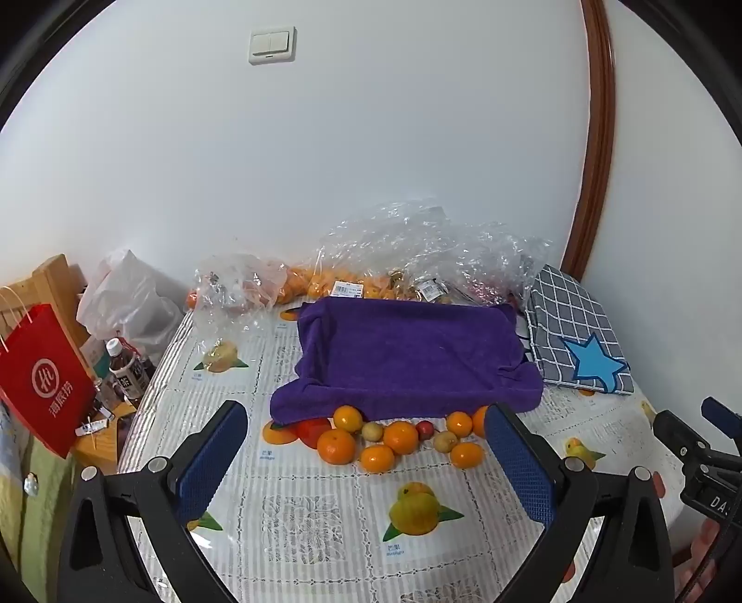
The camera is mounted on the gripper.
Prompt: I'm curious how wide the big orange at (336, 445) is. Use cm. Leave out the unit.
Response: 4.1

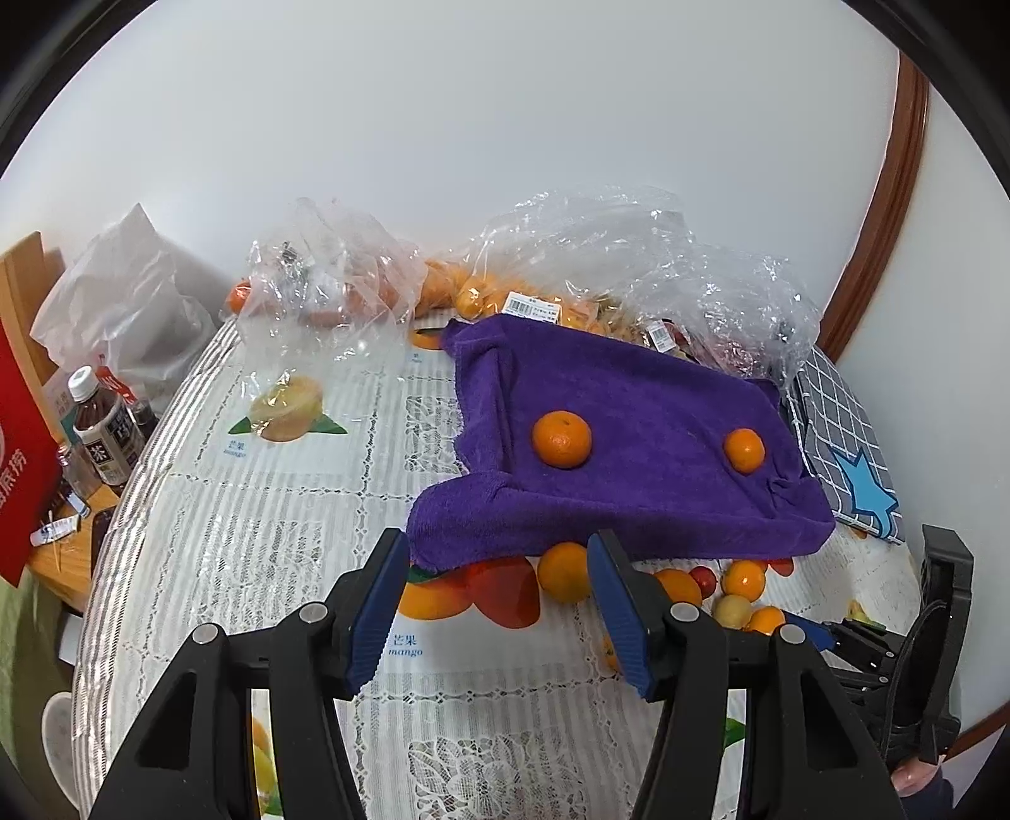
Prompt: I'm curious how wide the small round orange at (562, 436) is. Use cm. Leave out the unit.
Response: 4.2

